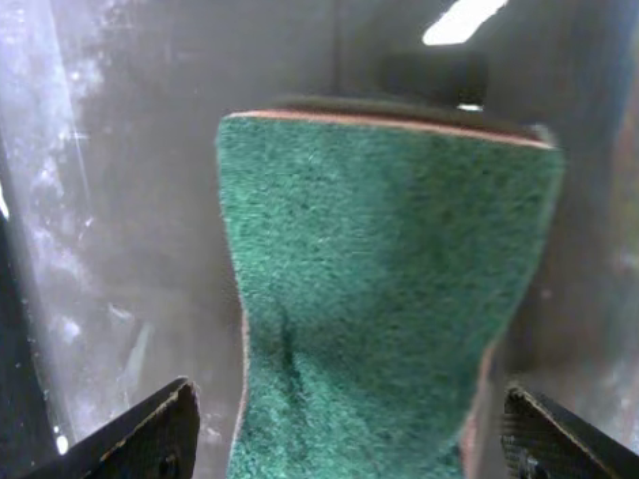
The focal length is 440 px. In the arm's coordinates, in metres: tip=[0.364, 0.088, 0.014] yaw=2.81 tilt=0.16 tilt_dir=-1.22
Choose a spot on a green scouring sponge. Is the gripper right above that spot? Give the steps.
Green scouring sponge: pixel (386, 272)
Going straight down, the gripper lands at: (347, 404)
Error right in the image ≈ 0.008 m
Error up in the image ≈ 0.035 m
Image right, in the arm's axes = (cos(yaw), sin(yaw)) = (cos(2.81), sin(2.81)) = (-0.946, 0.326)
Image up, in the arm's axes = (-sin(yaw), cos(yaw)) = (-0.326, -0.946)
Move = error right * image right + error up * image up = 0.008 * (-0.946, 0.326) + 0.035 * (-0.326, -0.946) = (-0.019, -0.031) m
Target = tip + move = (0.364, 0.088) + (-0.019, -0.031) = (0.345, 0.057) m
Distance to move = sqrt((-0.019)^2 + (-0.031)^2) = 0.036 m
Lined up (within 0.02 m)? 0.036 >= 0.02, so no
